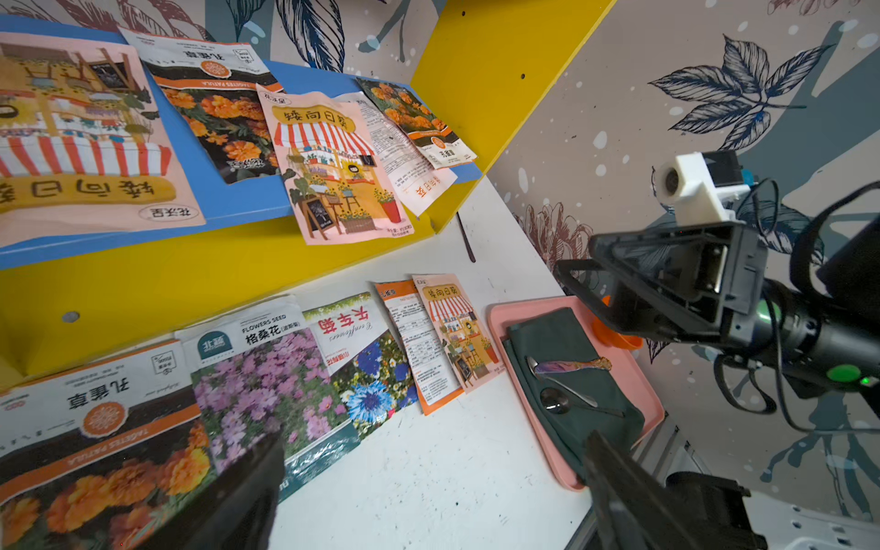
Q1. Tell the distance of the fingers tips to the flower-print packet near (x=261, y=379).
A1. Approximately 0.269m.

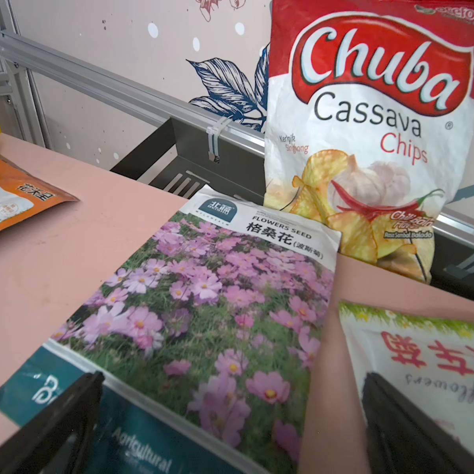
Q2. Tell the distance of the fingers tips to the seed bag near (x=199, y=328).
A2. Approximately 0.033m.

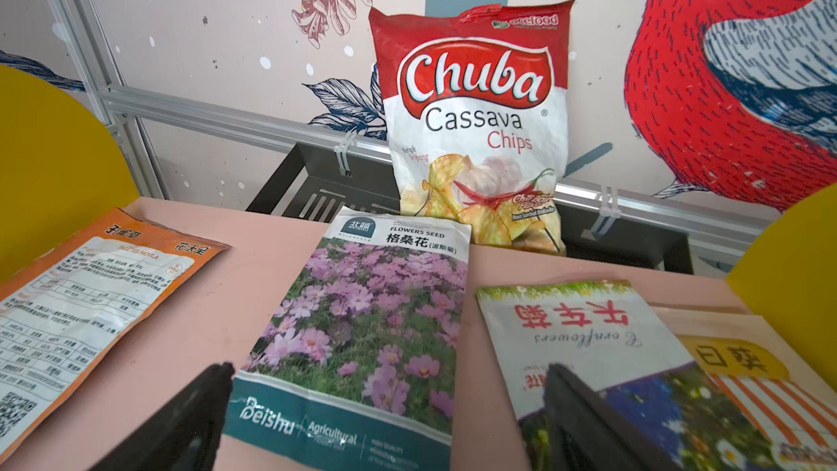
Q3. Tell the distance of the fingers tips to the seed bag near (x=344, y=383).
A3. Approximately 0.075m.

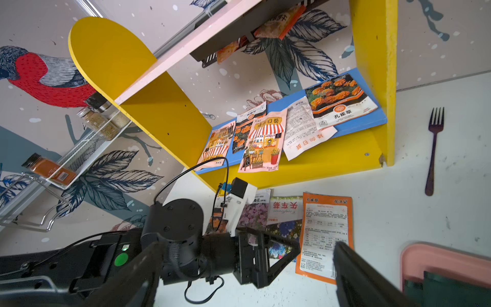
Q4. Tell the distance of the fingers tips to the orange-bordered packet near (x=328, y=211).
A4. Approximately 0.373m.

